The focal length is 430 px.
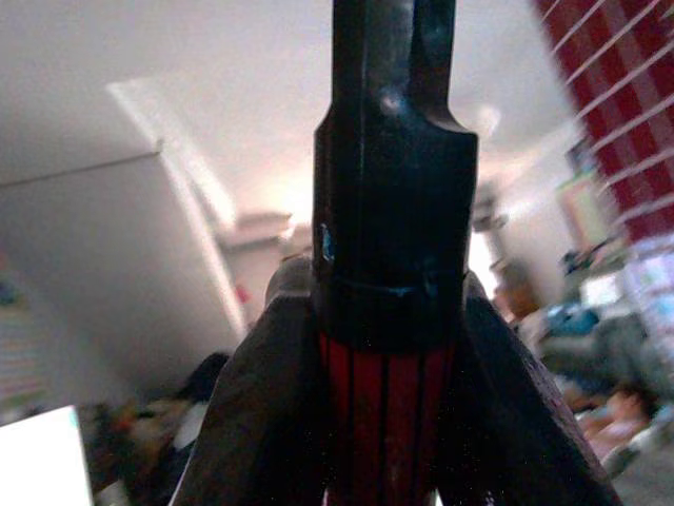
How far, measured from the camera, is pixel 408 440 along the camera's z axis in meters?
0.063

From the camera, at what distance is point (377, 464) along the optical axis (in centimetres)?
6.4

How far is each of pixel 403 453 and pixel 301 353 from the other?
0.071 feet

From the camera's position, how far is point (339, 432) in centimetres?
6.5

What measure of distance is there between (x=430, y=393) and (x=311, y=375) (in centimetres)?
1.7

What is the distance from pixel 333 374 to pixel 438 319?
17 millimetres

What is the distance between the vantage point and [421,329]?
0.191ft

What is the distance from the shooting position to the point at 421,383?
0.060 metres

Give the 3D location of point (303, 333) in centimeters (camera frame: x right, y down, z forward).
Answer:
(-0.5, 1.2, 6.3)

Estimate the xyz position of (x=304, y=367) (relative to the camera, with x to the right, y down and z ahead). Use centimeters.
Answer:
(-0.5, 1.6, 5.9)

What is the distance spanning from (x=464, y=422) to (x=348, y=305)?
0.022 meters

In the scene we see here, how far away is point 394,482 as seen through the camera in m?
0.065

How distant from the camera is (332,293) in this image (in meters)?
0.060

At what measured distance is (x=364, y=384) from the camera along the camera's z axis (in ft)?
0.200

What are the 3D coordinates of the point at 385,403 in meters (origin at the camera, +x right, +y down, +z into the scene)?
(0.007, 0.021, 0.061)

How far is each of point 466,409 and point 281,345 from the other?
27 mm

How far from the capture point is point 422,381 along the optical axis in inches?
2.36
